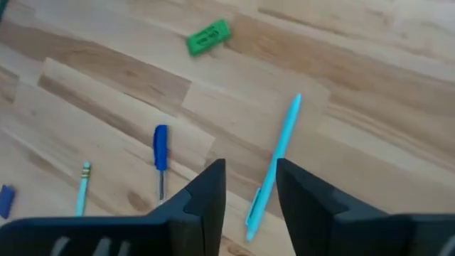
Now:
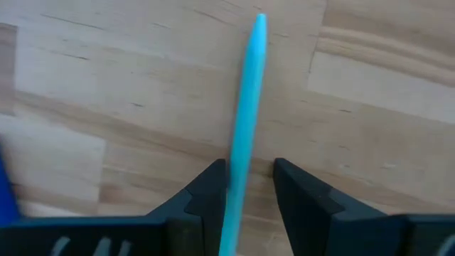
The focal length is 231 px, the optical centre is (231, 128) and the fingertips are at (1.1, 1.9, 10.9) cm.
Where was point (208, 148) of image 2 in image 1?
[259, 149]
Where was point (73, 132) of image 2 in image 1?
[201, 131]
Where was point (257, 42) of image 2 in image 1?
[294, 105]
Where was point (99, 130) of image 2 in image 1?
[213, 132]
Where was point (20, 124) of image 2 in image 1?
[179, 122]
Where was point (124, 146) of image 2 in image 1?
[222, 141]
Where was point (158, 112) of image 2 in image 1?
[241, 128]
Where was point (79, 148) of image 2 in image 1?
[201, 139]
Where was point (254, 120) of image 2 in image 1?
[287, 141]
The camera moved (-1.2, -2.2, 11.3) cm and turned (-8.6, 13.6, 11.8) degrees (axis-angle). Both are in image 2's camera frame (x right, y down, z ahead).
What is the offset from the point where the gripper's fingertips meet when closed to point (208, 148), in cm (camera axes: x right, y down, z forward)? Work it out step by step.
In image 1: (259, 149)
Lens distortion: small
Corrected for the turn = (259, 149) rotated by (8.6, -13.6, -11.8) degrees = (204, 114)
Shift in y = 114 - 148 = -34 px
Pixels from centre = 114 - 128 = -14 px
Depth = (focal length * move down - pixels from centre * move ahead) / shift = (231 * (-2.2) - (-14) * 11.3) / (-34) = (-508.2 - (-158.2)) / (-34) = -350 / (-34) = 10.3 cm
Right of the camera = (x - centre x) * depth / focal length = (208 - 231) * 10.3 / 231 = -1.0 cm
Down from the camera = (y - centre y) * depth / focal length = (148 - 128) * 10.3 / 231 = 0.9 cm
From the fingertips = (right, down, depth) - fingertips = (-1.0, 0.9, 10.3) - (1.1, 1.9, 10.9) = (-2.1, -1.0, -0.6) cm
If I closed now, would that point be between the fingertips? maybe
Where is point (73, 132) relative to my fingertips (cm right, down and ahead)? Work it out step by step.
In image 1: (201, 131)
Lens distortion: small
Corrected for the turn = (201, 131) rotated by (8.6, -13.6, -11.8) degrees = (140, 108)
Shift in x = 140 - 73 = 67 px
Pixels from centre = 140 - 231 = -91 px
Depth = (focal length * move right - pixels from centre * move ahead) / shift = (231 * (-1.2) - (-91) * 11.3) / 67 = (-277.2 - (-1028.3)) / 67 = 751.1 / 67 = 11.2 cm
Right of the camera = (x - centre x) * depth / focal length = (73 - 231) * 11.2 / 231 = -7.7 cm
Down from the camera = (y - centre y) * depth / focal length = (132 - 128) * 11.2 / 231 = 0.2 cm
From the fingertips = (right, down, depth) - fingertips = (-7.7, 0.2, 11.2) - (1.1, 1.9, 10.9) = (-8.8, -1.7, 0.3) cm
If I closed now, would that point be between the fingertips? no
